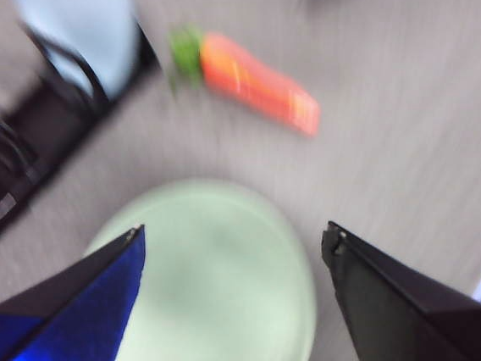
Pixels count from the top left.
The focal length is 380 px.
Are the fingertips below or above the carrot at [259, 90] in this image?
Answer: Below
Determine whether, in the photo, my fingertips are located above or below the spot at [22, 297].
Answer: Above
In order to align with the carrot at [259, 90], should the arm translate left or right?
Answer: Right
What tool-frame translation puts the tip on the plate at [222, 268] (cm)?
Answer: Left by 1.1 cm, then down by 13.0 cm, then forward by 15.8 cm
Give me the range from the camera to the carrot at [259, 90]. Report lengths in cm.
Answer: 39.2 cm
